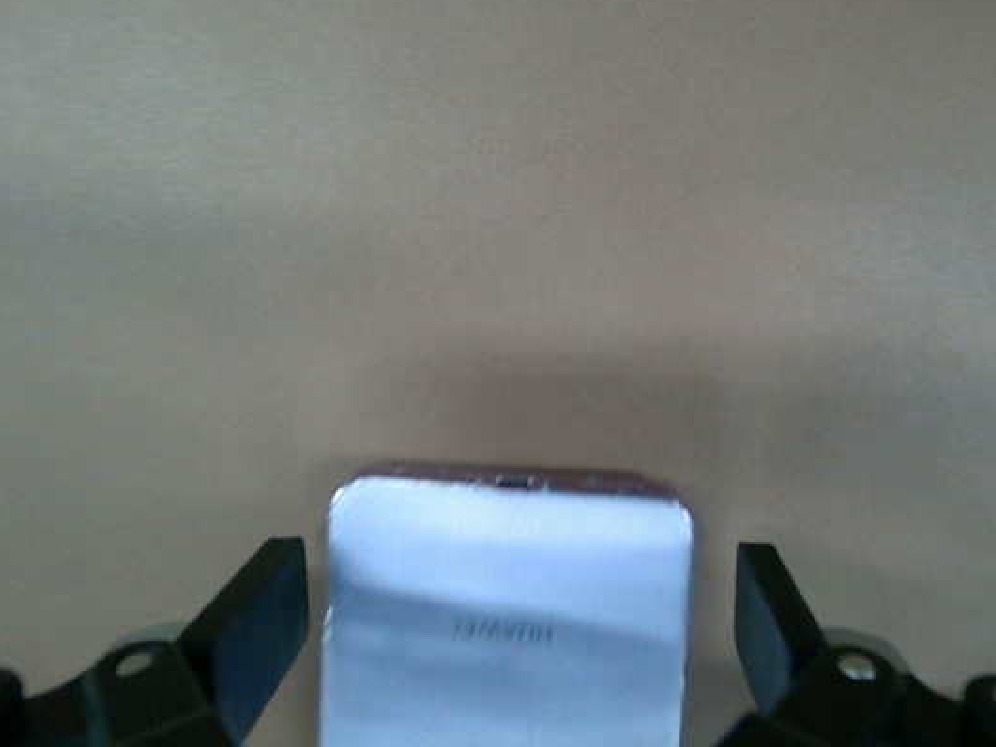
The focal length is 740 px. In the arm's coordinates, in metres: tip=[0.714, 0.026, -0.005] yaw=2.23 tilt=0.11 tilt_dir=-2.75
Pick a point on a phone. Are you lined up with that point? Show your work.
Phone: at (510, 614)
Where the gripper would land: (528, 561)
Offset right in the image ≈ -0.004 m
Offset up in the image ≈ -0.007 m
Image right, in the arm's axes = (cos(yaw), sin(yaw)) = (cos(2.23), sin(2.23)) = (-0.612, 0.790)
Image up, in the arm's axes = (-sin(yaw), cos(yaw)) = (-0.790, -0.612)
Move = offset right × image right + offset up × image up = -0.004 × (-0.612, 0.790) + (-0.007) × (-0.790, -0.612) = (0.008, 0.001) m
Target = tip + move = (0.714, 0.026) + (0.008, 0.001) = (0.722, 0.027) m
Length of the move = √(0.008² + 0.001²) = 0.008 m
Lined up (within 0.02 m)? 0.008 < 0.02, so yes
